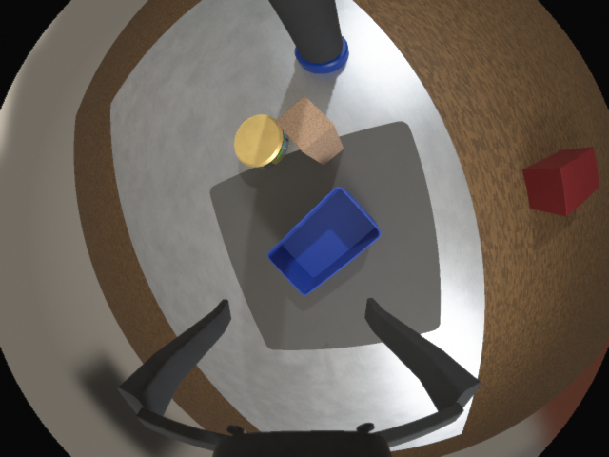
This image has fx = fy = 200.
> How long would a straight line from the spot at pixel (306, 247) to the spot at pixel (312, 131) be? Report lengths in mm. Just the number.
194
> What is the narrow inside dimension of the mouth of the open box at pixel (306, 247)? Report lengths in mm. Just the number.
78
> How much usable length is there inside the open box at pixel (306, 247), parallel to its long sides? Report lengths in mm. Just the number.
137
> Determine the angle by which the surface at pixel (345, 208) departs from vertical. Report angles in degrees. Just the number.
90
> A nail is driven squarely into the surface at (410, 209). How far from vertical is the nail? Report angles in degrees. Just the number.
0
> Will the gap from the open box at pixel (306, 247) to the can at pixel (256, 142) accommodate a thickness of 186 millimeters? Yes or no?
no
